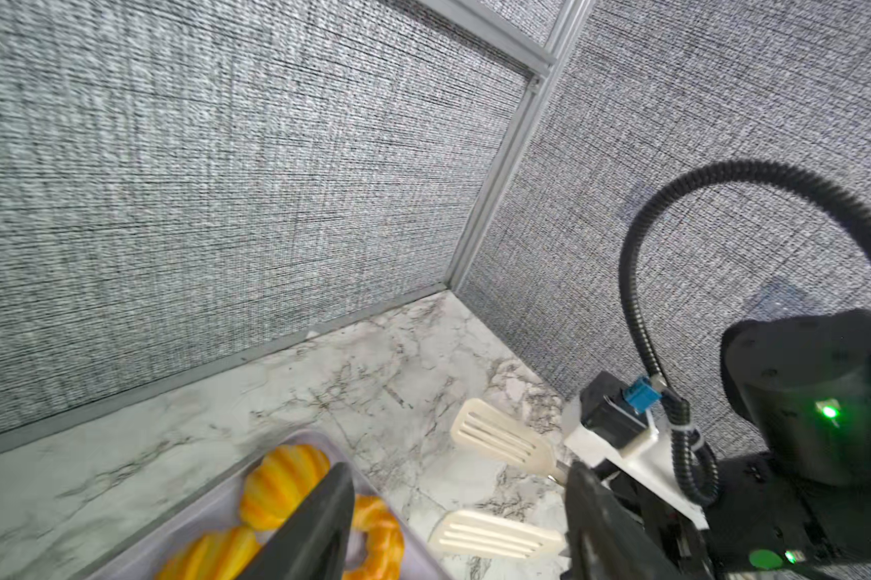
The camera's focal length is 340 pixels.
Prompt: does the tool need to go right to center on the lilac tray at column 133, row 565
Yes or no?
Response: no

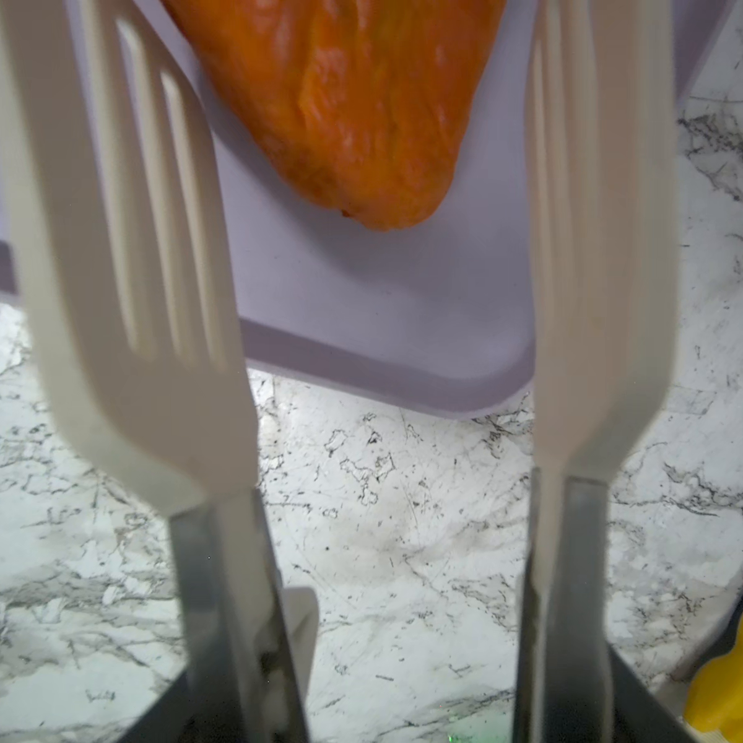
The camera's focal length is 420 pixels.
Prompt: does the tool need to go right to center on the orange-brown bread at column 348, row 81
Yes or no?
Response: no

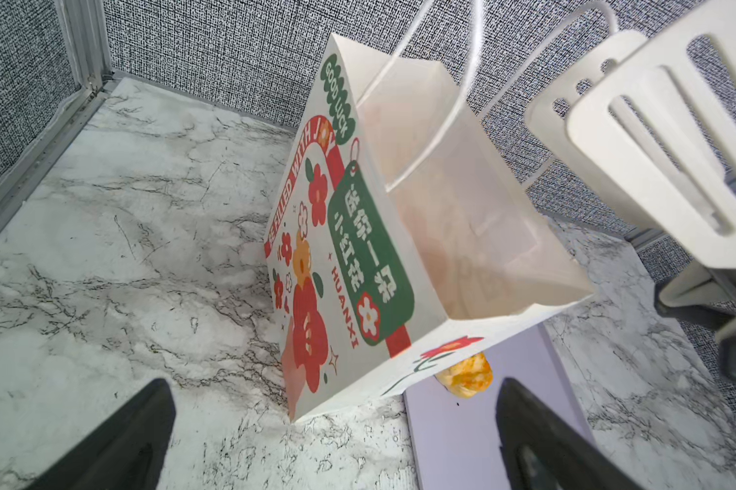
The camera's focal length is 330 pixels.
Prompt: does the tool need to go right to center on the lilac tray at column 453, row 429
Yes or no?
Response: yes

